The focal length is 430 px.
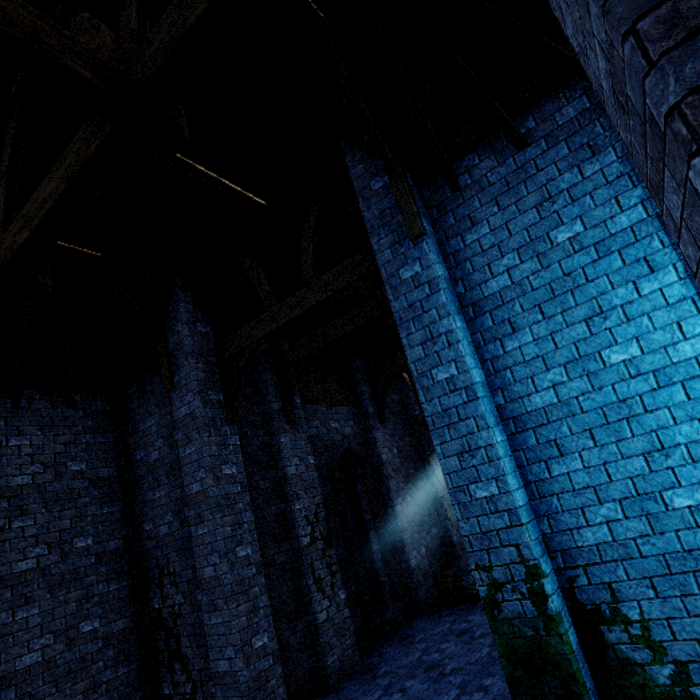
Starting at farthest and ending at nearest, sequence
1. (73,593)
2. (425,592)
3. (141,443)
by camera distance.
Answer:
1. (425,592)
2. (141,443)
3. (73,593)

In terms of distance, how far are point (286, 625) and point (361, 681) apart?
1784 millimetres

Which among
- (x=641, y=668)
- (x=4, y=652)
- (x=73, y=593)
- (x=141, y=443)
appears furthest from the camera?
(x=141, y=443)

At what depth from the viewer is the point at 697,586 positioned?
3742 mm

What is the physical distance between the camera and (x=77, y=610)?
323 inches

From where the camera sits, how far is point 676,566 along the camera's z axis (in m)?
3.86

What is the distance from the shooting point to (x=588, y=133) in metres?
4.99

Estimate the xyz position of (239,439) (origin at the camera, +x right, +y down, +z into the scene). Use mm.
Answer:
(-2273, 1888, 9015)

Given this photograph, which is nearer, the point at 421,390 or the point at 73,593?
the point at 421,390

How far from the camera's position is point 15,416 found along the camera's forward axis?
8.88 meters

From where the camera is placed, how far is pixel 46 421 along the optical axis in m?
9.24

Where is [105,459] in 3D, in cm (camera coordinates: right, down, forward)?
(-539, 246, 978)

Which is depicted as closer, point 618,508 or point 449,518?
point 618,508

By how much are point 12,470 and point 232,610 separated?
16.7ft

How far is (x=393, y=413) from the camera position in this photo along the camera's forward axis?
14.5 metres

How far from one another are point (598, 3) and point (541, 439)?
13.3 feet

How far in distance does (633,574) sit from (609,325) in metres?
2.61

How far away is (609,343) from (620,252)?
1.01 m

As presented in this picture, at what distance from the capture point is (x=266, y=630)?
731 cm

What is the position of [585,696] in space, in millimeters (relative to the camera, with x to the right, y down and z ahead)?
(2360, 3474, 3919)

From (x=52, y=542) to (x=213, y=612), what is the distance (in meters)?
3.63

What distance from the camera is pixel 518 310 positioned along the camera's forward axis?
517 cm

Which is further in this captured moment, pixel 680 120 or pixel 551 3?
pixel 551 3
